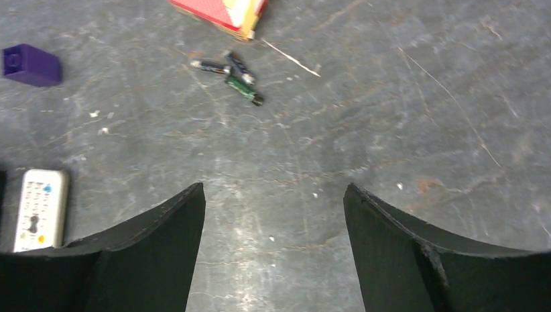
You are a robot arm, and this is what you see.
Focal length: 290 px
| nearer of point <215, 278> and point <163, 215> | Point <163, 215> |
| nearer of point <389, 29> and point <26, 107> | Point <389, 29> |
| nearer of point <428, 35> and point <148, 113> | Point <428, 35> |
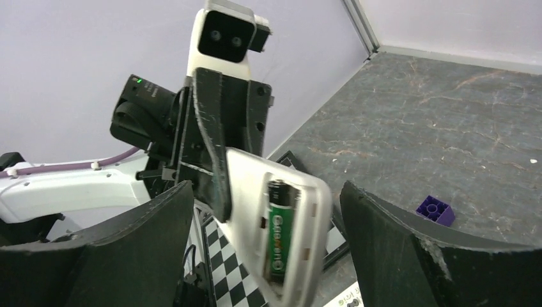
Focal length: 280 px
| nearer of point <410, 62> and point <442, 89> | Point <442, 89> |
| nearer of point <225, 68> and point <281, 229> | Point <281, 229> |
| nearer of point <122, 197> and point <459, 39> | Point <122, 197> |
